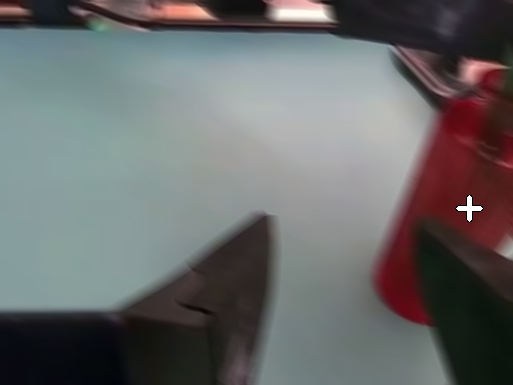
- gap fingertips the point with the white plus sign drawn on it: 3.5 inches.
